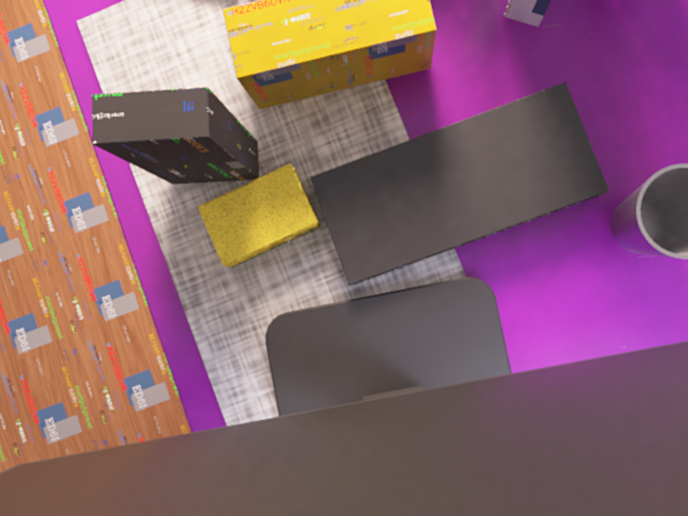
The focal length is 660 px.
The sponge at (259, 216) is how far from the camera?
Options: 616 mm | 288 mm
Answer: 616 mm
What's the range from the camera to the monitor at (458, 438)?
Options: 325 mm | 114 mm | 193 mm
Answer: 325 mm
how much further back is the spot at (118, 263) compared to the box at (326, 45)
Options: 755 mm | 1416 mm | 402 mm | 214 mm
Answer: 755 mm
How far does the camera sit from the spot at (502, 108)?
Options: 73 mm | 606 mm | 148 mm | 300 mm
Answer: 606 mm
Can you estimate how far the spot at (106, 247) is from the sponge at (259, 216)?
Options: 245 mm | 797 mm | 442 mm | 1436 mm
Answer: 797 mm
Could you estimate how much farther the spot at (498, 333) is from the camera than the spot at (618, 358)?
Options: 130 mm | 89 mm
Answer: 130 mm
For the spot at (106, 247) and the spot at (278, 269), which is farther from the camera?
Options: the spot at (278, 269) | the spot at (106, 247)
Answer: the spot at (106, 247)
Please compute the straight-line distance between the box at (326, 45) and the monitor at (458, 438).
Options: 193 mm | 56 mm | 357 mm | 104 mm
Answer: 357 mm
